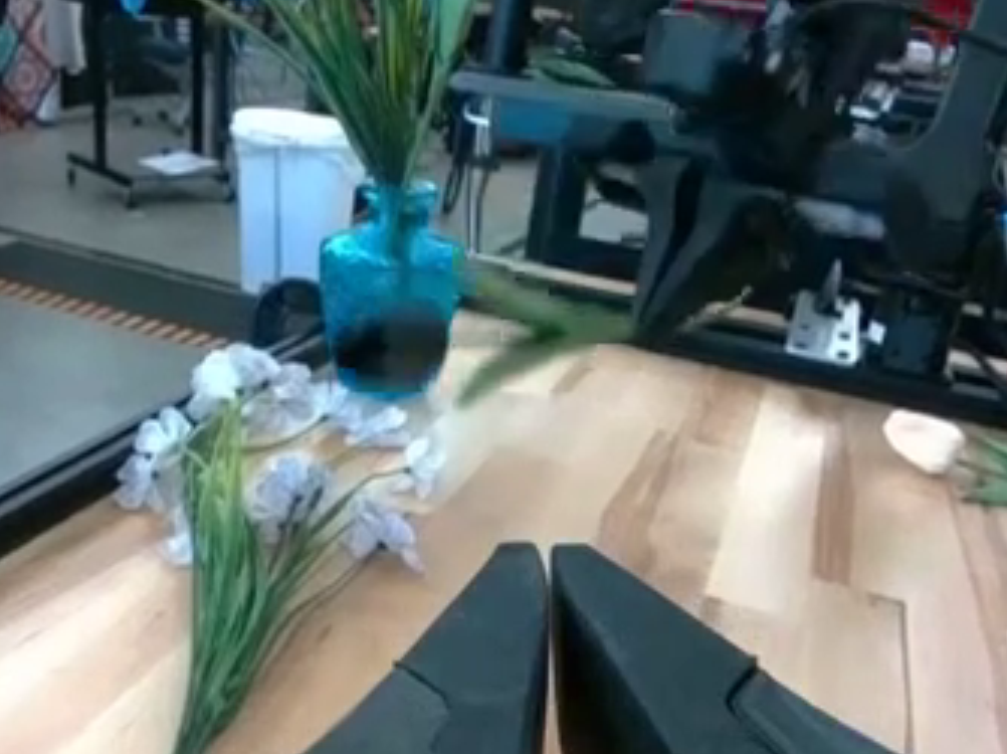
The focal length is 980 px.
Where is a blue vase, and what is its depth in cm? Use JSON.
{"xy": [387, 263], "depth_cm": 57.0}
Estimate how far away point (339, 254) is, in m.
0.58
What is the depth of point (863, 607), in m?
0.45
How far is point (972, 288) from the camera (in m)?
0.66
